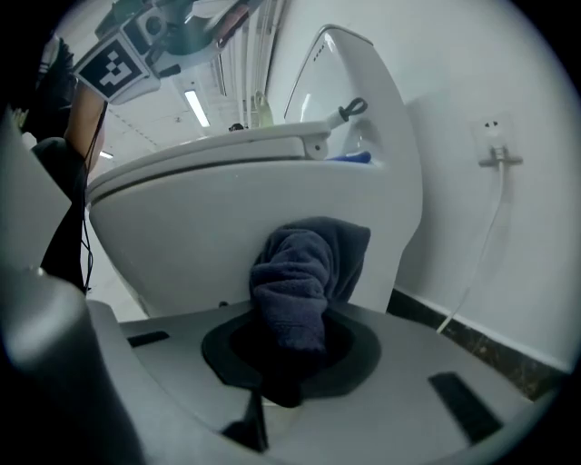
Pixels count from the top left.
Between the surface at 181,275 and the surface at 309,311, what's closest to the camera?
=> the surface at 309,311
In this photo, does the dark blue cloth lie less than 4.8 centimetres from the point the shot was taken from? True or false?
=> false
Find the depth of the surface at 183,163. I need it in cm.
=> about 8.6 centimetres
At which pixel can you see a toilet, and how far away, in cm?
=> 182,245, 9.6 centimetres
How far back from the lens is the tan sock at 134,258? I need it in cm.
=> This photo doesn't show any tan sock.
